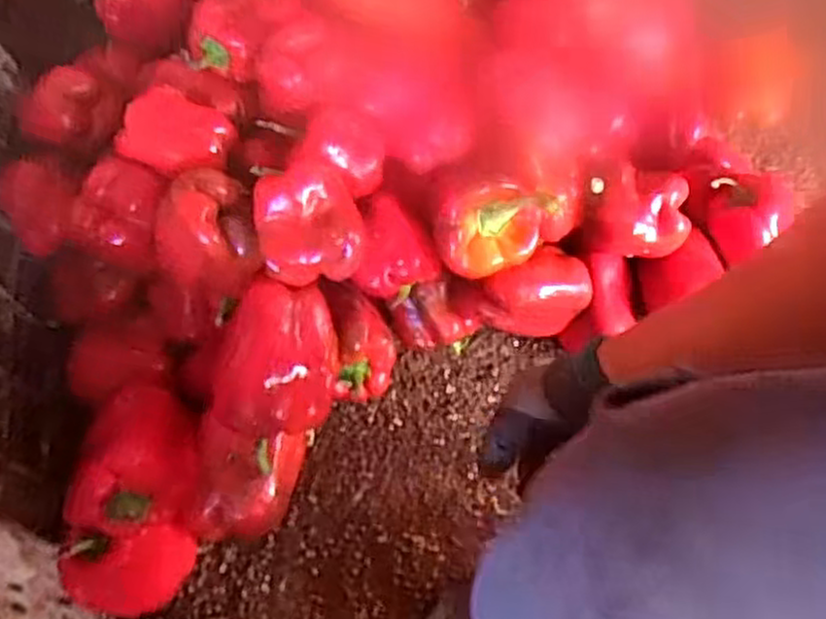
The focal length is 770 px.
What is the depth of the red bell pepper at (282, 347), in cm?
64.9
